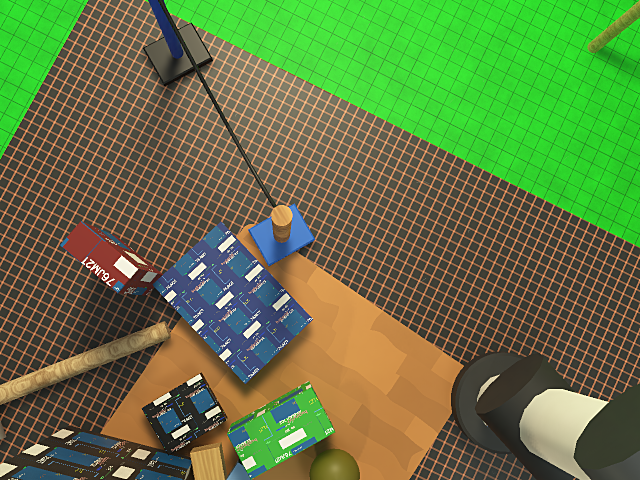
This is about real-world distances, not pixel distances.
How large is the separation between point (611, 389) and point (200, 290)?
593 mm

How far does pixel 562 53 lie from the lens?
1.744m

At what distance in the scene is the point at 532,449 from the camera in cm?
79.4

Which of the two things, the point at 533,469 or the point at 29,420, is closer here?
the point at 533,469

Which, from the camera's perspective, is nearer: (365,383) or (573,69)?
(365,383)

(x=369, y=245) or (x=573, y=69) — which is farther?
(x=573, y=69)

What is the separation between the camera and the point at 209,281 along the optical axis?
98.5 cm

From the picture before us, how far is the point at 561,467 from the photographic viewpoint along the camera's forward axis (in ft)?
2.363

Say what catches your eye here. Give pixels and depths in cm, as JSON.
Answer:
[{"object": "book", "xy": [232, 302], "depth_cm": 98.5}]

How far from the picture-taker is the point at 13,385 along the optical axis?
38.04 inches

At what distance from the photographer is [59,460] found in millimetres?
815

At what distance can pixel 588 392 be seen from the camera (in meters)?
1.032

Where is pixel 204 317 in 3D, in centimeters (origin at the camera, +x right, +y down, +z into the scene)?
(-15.5, 10.4, 98.1)

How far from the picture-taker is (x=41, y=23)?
1.684 meters

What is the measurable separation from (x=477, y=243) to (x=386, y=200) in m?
0.144

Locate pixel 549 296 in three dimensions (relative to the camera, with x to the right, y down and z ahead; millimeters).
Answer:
(327, 80, 1042)

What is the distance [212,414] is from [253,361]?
88mm

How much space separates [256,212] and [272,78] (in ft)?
0.639
